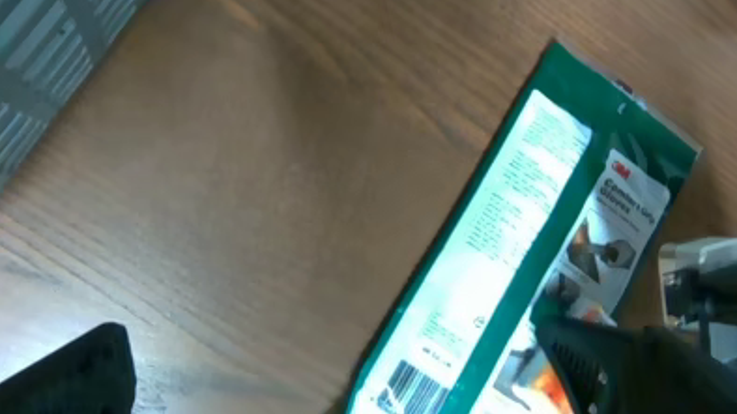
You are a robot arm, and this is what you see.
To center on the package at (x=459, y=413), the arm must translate right.
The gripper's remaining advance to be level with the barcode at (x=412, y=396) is 19 centimeters.
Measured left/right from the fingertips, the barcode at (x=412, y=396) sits 2 centimeters to the right.
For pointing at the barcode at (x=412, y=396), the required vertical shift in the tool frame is down.
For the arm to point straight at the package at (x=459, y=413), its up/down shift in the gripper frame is 24 centimeters down.
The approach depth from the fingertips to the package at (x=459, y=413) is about 19 centimeters.
